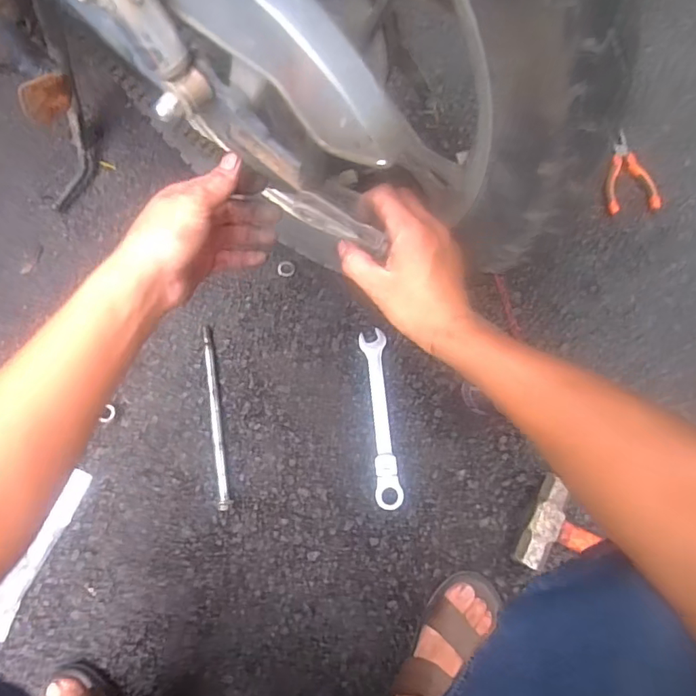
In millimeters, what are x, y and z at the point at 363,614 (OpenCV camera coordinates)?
(20, 339, 633)

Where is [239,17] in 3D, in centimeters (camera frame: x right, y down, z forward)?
(-7.1, -21.6, 34.6)

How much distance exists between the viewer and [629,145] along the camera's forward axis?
0.783 m

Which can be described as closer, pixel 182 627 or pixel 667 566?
pixel 667 566

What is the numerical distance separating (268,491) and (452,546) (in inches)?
9.98

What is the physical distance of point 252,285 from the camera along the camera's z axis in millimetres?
749

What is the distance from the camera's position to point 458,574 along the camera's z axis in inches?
24.75

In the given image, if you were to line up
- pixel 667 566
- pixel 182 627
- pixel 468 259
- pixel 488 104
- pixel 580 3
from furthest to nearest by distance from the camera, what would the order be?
pixel 182 627
pixel 468 259
pixel 488 104
pixel 580 3
pixel 667 566

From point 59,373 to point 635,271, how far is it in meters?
0.732

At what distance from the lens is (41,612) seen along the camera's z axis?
650 millimetres

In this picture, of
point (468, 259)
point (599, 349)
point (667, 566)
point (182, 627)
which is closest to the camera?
point (667, 566)

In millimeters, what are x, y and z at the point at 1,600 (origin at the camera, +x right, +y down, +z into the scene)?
(-443, 322, 649)

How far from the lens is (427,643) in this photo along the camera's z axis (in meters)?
0.576

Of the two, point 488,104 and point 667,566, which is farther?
point 488,104

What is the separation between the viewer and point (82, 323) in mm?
334

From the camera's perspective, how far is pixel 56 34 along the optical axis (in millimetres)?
654

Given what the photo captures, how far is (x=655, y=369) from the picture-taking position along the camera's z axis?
691 mm

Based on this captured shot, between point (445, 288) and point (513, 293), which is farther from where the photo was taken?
point (513, 293)

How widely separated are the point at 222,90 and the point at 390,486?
0.487 metres

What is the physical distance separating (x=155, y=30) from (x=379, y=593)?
62.0 centimetres

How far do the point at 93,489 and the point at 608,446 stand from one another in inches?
25.66

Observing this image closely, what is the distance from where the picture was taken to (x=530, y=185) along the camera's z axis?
39.2 centimetres

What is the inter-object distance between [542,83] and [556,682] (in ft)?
1.193
